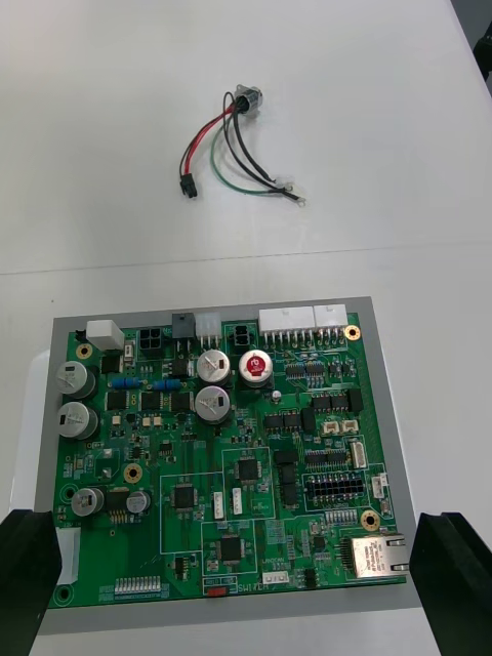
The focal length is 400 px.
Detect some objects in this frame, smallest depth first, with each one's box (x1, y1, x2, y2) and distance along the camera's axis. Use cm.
1. gray flat tray: [35, 297, 420, 634], 19.0 cm
2. green circuit board: [50, 314, 406, 608], 20.7 cm
3. wire harness with connector: [179, 85, 305, 205], 49.0 cm

